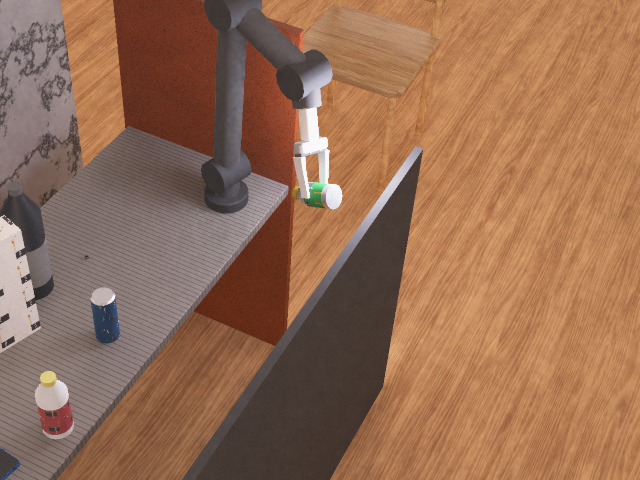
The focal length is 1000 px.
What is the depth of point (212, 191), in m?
2.554
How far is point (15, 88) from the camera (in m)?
2.583
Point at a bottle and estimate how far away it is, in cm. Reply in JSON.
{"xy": [32, 237], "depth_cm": 217.4}
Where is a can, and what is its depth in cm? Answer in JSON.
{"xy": [105, 315], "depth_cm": 215.3}
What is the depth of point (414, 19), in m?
4.522
